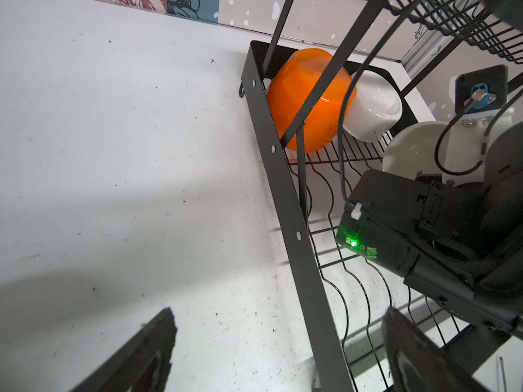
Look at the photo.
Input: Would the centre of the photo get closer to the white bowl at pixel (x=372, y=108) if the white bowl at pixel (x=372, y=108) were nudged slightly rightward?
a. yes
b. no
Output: b
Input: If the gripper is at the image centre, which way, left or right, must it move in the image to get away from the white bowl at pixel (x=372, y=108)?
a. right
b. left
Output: b
